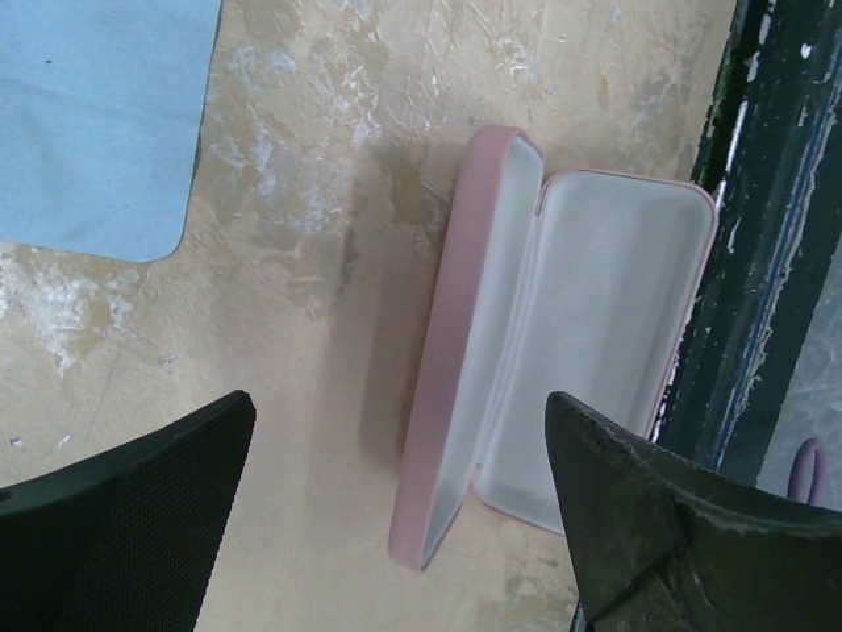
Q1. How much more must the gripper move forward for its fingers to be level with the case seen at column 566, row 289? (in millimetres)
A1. 86 mm.

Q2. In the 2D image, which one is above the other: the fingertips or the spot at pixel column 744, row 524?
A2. The fingertips.

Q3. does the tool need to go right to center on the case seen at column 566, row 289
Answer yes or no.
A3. Yes.

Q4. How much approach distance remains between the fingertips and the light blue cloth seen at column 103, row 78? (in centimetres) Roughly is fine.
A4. 8 cm.

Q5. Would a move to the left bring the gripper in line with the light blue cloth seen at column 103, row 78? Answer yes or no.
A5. Yes.

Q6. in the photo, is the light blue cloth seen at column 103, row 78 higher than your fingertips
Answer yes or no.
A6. Yes.

